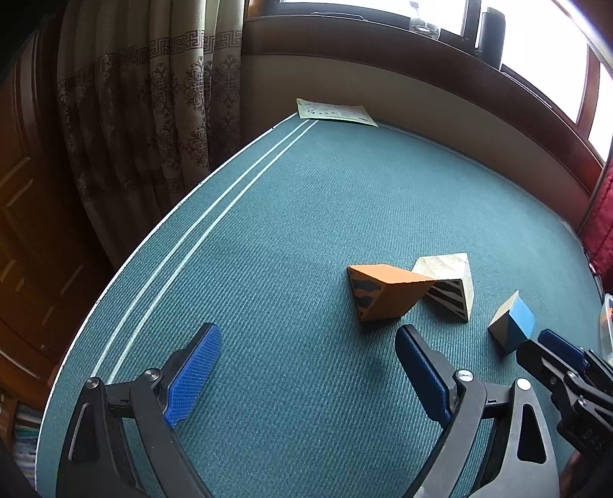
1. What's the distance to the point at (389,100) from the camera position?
~16.0 inches
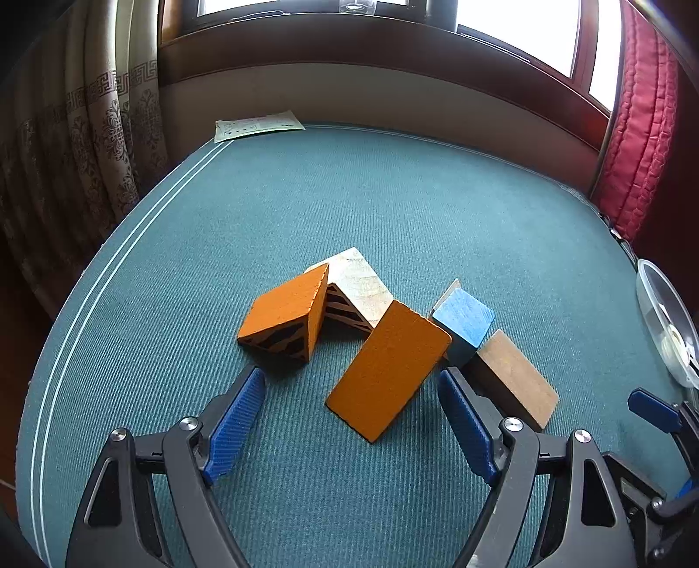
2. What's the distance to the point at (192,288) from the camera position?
~6.1 inches
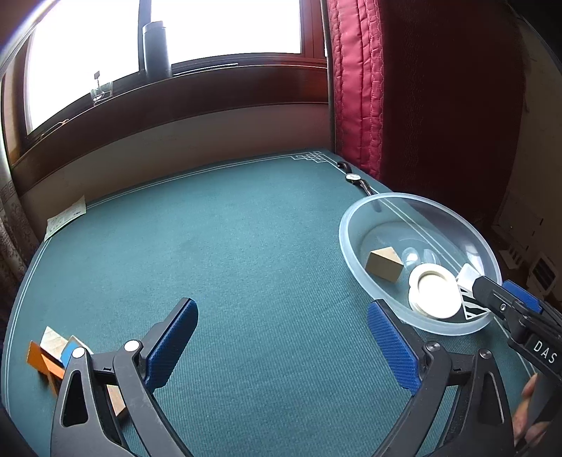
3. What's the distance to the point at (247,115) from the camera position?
~18.6 inches
